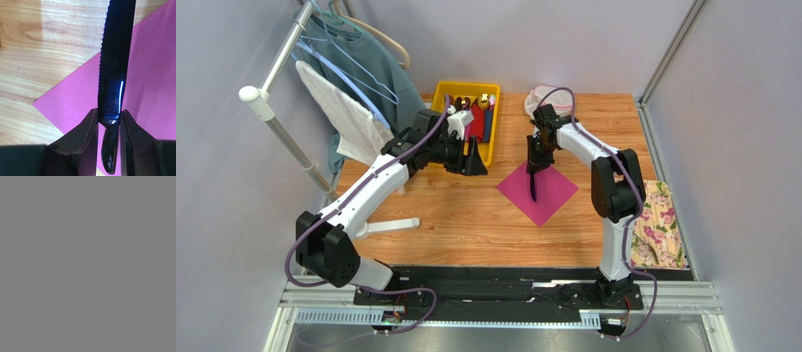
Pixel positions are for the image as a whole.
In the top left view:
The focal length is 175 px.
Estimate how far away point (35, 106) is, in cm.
22.7
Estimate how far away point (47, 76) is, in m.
0.197
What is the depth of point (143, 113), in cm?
18.5
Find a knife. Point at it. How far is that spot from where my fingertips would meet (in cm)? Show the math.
Where the fingertips would meet: at (107, 112), depth ≈ 14.9 cm
Knife: at (116, 48), depth ≈ 11.1 cm
Forward = object depth − fingertip depth = 11.1 − 14.9 = -3.8 cm
Right of the fingertips ≈ 0.6 cm
Down from the fingertips ≈ -4.5 cm
Total distance = √(forward² + right² + down²) = √((-3.8)² + 0.6² + (-4.5)²) = 5.9 cm
